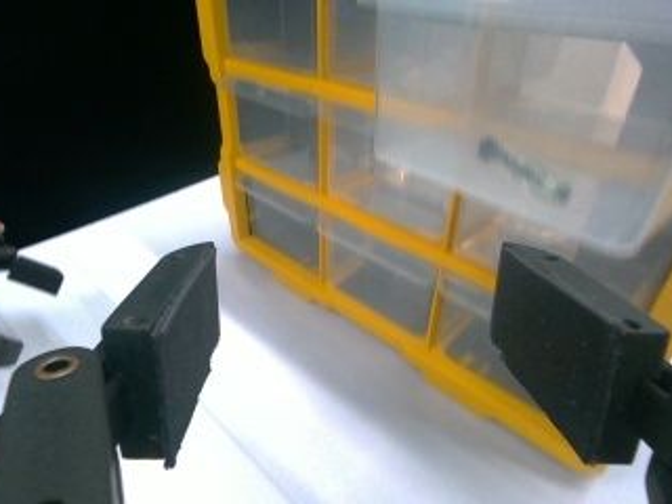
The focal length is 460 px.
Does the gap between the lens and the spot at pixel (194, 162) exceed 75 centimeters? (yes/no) Yes.
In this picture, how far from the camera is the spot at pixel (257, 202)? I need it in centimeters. 47.9 centimeters.
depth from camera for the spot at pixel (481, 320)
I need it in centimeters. 32.9 centimeters.
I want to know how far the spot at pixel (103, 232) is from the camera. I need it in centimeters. 56.1 centimeters.
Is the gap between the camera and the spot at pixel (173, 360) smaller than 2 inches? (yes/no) No.
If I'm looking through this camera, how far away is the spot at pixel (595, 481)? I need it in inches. 12.3 inches.
